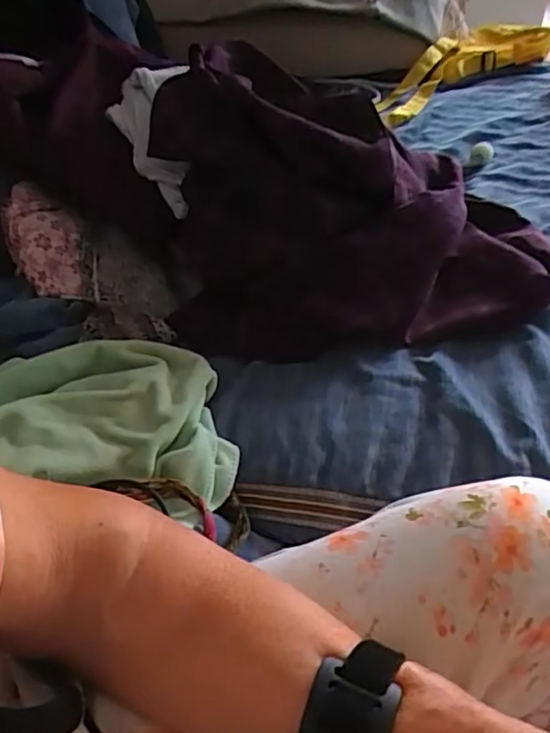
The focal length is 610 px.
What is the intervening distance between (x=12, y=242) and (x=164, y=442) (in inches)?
12.29

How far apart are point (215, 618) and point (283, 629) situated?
0.03 meters

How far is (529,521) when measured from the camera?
32.0cm

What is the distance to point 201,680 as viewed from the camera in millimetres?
281

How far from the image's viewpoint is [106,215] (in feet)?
2.10

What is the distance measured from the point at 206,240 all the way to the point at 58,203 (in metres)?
0.19

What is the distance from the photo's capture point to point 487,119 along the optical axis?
871 mm

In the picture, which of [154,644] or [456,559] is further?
[456,559]

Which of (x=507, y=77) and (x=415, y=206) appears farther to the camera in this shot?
(x=507, y=77)

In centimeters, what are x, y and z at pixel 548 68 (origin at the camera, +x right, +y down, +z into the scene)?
(42.4, -46.4, 96.4)

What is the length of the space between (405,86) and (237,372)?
2.118 feet

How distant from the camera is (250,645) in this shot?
0.28 meters

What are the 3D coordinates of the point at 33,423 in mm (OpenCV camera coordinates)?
(-180, 43, 449)

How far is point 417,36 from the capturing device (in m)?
0.97

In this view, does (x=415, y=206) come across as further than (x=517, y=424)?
Yes

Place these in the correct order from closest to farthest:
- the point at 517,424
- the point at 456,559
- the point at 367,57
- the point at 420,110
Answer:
the point at 456,559 < the point at 517,424 < the point at 420,110 < the point at 367,57

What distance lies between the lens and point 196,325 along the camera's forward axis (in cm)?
56.0

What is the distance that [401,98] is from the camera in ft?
3.12

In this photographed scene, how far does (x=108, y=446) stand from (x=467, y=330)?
0.33m

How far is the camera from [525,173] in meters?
0.78

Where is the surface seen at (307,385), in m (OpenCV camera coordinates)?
(0.028, 0.017, 0.531)

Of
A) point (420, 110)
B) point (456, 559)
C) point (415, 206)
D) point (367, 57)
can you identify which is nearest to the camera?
point (456, 559)

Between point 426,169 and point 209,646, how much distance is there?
522mm
